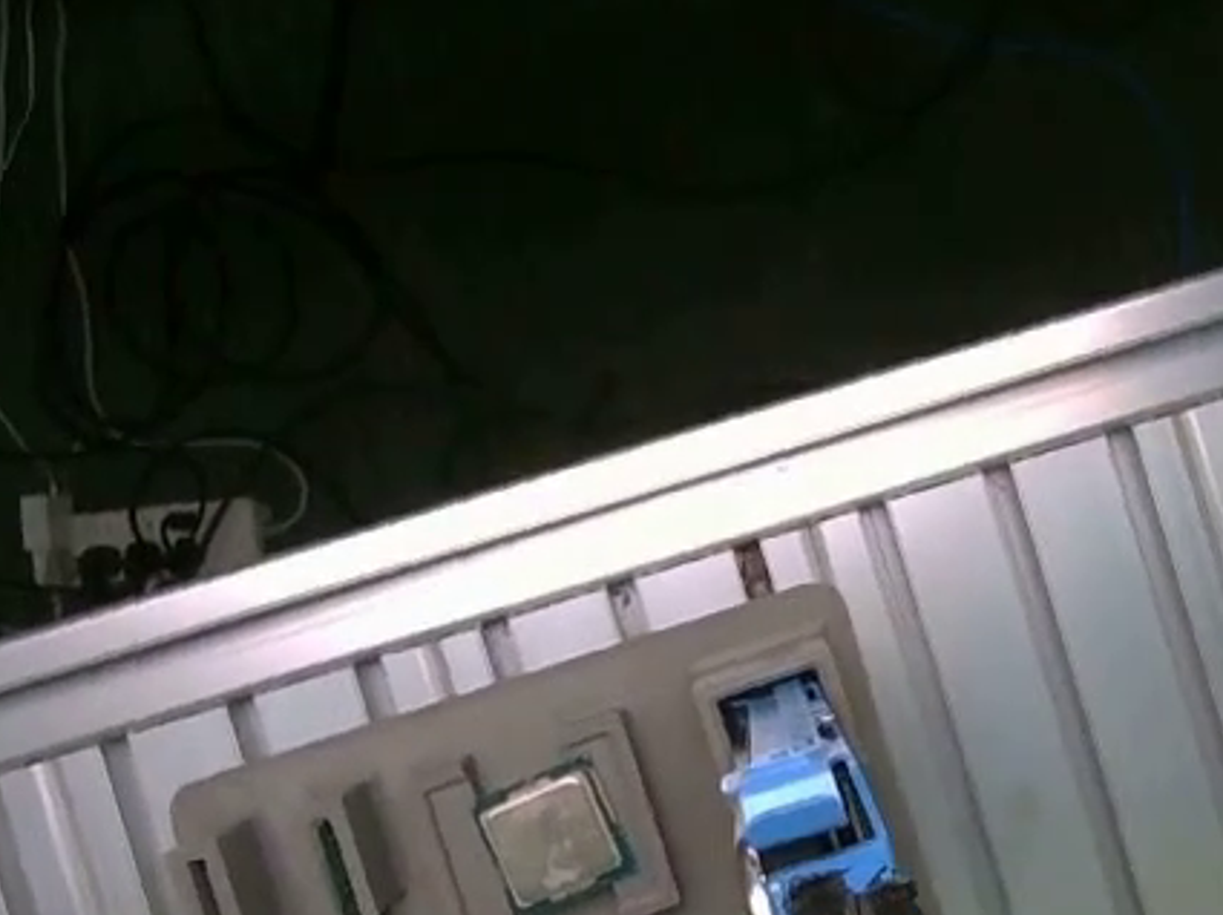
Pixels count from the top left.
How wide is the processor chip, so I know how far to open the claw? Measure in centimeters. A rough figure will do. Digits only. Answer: 3
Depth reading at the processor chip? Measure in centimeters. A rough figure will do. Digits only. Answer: 32
